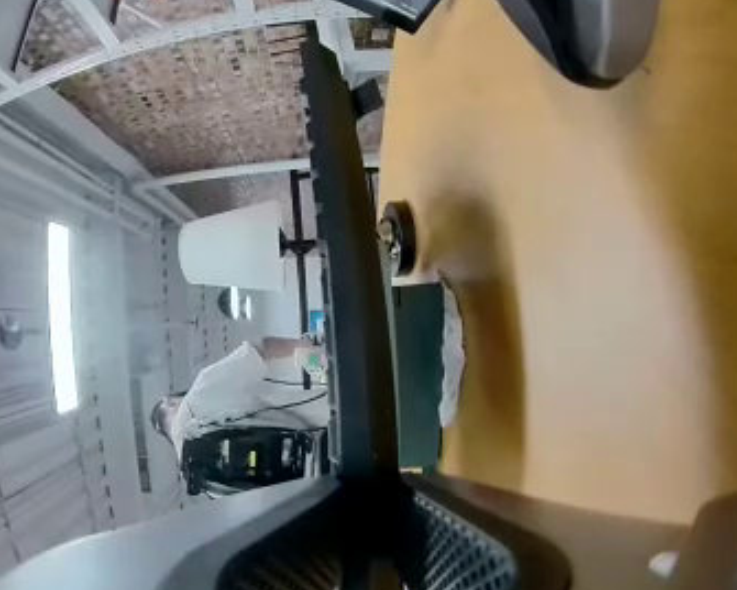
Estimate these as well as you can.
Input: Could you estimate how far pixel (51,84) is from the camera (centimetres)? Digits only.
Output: 121.0
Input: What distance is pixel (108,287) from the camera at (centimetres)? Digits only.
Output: 210.8
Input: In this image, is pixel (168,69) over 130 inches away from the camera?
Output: No.
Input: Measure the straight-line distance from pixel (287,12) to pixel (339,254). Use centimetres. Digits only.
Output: 107.4
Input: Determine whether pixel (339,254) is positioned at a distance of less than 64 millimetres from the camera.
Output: No.
